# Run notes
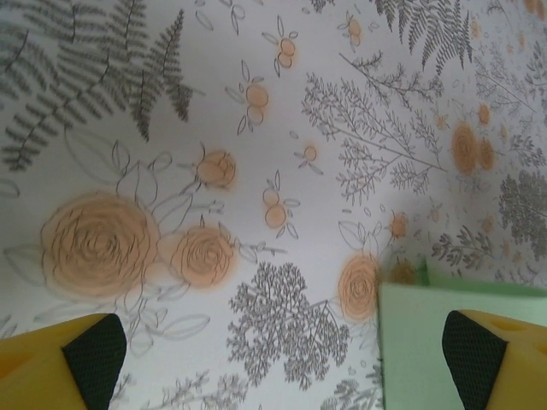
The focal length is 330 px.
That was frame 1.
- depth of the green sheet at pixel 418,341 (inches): 8
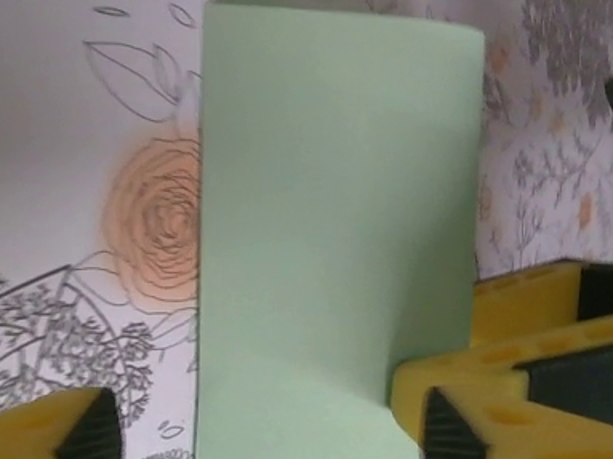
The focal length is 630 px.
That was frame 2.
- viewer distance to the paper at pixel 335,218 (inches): 7
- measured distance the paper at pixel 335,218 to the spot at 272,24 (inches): 2
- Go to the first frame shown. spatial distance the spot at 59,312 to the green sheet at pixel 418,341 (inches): 7
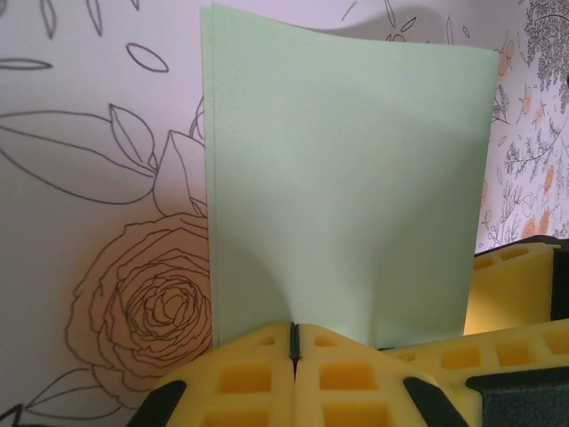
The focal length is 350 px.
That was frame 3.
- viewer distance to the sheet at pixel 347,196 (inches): 4
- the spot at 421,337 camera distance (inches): 5
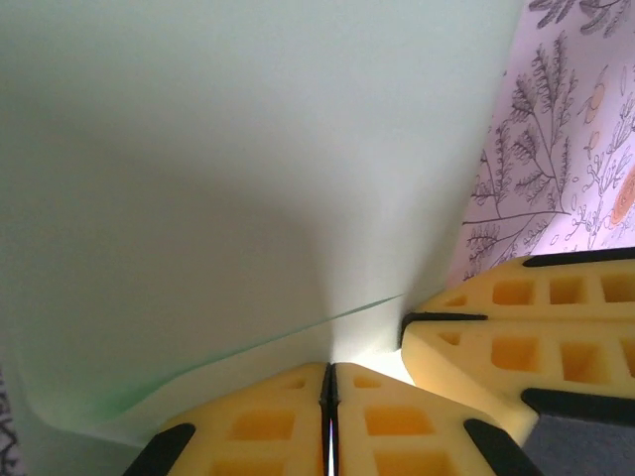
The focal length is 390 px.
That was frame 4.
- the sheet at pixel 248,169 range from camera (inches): 2
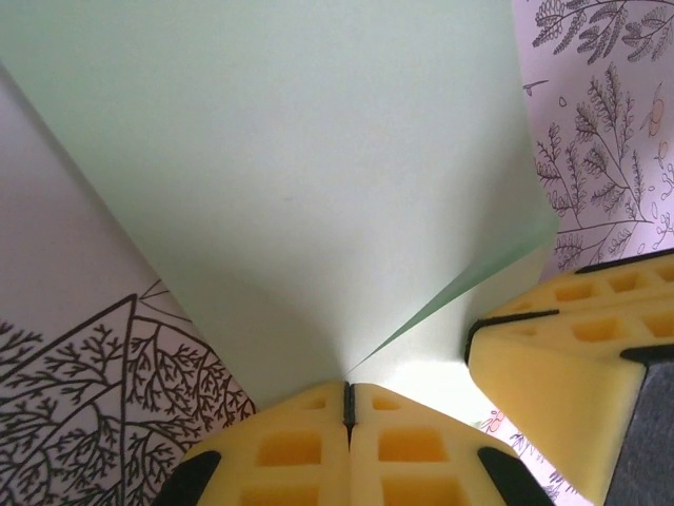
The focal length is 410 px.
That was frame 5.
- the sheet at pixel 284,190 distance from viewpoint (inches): 3
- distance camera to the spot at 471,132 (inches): 4
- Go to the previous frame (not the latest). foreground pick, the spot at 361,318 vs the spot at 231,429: spot at 231,429
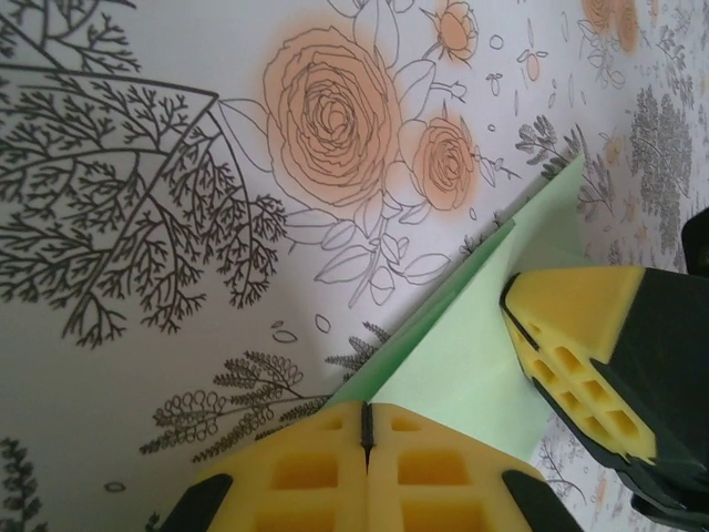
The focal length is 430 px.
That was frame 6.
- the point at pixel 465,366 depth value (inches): 5
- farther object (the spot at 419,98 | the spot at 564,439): spot at 564,439
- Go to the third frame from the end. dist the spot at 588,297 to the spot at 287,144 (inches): 3
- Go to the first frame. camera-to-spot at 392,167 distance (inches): 9
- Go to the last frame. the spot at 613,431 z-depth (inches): 5
